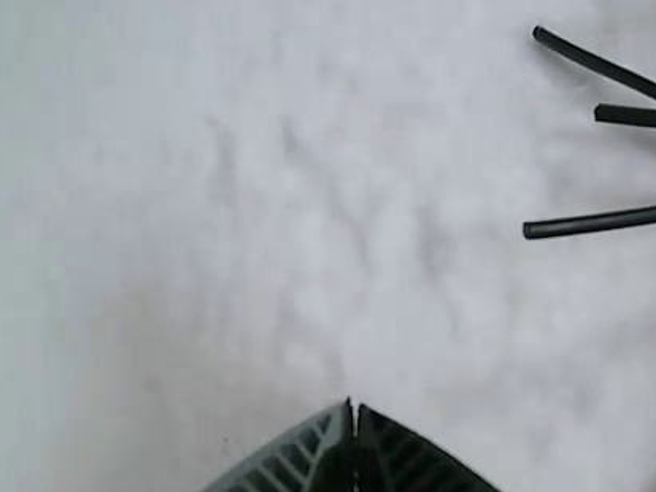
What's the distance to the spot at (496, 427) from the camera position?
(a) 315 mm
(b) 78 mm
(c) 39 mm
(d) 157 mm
(d) 157 mm
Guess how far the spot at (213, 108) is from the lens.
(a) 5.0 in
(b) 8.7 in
(b) 8.7 in
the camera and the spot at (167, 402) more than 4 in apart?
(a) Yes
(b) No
(a) Yes
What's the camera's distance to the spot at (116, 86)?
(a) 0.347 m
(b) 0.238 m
(b) 0.238 m
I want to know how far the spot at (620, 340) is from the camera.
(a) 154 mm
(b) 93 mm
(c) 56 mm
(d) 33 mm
(a) 154 mm
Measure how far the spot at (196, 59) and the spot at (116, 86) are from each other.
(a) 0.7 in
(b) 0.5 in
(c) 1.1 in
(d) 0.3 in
(c) 1.1 in
